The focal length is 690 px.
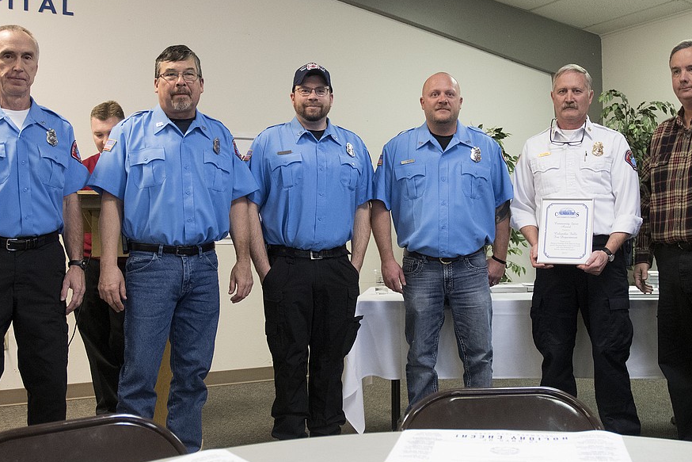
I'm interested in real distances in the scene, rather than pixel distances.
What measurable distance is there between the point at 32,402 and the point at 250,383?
2589mm

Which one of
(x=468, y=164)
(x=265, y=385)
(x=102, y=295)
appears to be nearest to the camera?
(x=102, y=295)

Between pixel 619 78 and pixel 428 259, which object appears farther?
pixel 619 78

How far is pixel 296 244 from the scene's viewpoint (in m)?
2.81

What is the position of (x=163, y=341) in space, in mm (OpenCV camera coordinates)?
(-664, 400, 2554)

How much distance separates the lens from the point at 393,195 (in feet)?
10.2

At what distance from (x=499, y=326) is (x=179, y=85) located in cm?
183

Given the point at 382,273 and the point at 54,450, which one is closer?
the point at 54,450

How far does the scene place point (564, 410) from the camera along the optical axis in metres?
1.40

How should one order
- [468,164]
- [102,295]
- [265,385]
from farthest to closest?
[265,385] → [468,164] → [102,295]

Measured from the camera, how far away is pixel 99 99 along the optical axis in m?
4.41

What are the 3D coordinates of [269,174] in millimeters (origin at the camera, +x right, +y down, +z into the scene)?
(-320, -237, 2909)

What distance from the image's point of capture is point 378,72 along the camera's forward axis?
548 cm

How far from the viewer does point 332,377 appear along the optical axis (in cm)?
287

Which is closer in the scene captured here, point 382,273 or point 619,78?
point 382,273

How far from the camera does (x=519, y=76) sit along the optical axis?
6294 millimetres

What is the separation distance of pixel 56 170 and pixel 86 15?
229 centimetres

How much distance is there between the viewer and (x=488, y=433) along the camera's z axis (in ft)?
3.85

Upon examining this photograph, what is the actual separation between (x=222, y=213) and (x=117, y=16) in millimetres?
2444

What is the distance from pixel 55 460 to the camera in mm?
1153

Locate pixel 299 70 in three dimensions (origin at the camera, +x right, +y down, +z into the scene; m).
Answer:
(-0.20, -0.69, 2.95)

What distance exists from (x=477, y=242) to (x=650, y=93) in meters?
4.14

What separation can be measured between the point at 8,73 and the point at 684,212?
8.59ft
